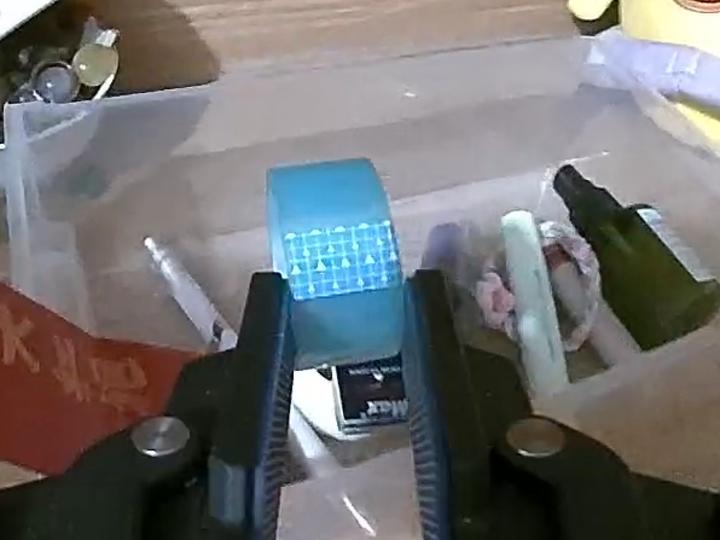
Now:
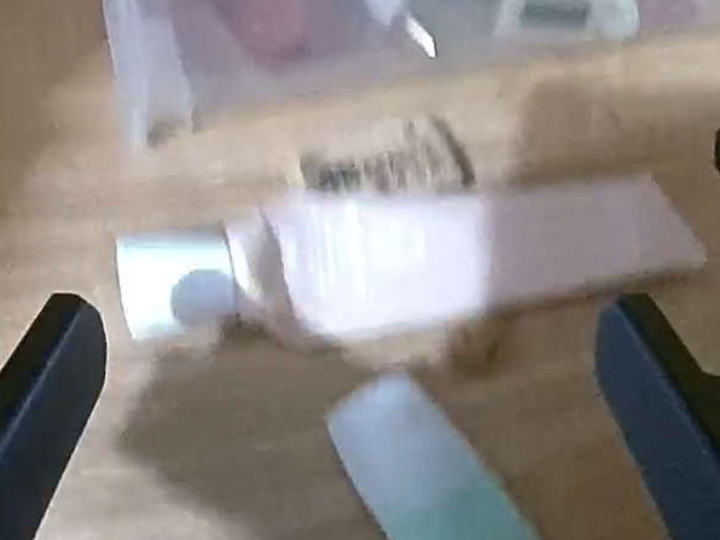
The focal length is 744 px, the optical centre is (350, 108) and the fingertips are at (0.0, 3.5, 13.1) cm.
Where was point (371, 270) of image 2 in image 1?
out of view
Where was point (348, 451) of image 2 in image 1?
out of view
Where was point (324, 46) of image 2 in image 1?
out of view
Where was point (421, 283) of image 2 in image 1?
out of view
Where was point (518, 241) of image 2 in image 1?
out of view
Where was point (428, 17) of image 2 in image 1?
[369, 496]
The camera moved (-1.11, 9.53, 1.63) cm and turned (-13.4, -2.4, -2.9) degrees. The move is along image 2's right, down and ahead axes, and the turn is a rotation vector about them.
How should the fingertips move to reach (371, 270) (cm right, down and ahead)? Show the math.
Same point in image 1: out of view, so can't triangulate
Depth by eye ~ 16.4 cm
Right of the camera = (x - centre x) * depth / focal length = (371 - 350) * 16.4 / 744 = 0.5 cm
Down from the camera = (y - centre y) * depth / focal length = (270 - 108) * 16.4 / 744 = 3.6 cm
From the fingertips = (right, down, depth) - fingertips = (0.5, 3.6, 16.4) - (0.0, 3.5, 13.1) = (0.5, 0.1, 3.3) cm
Between the fingers? no
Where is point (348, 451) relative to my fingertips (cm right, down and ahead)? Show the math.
Same point in image 1: out of view, so can't triangulate
Depth by eye ~ 13.7 cm
Right of the camera ~ 0.0 cm
Down from the camera ~ 6.8 cm
From the fingertips = (right, down, depth) - fingertips = (0.0, 6.8, 13.7) - (0.0, 3.5, 13.1) = (0.0, 3.3, 0.6) cm
Between the fingers? no
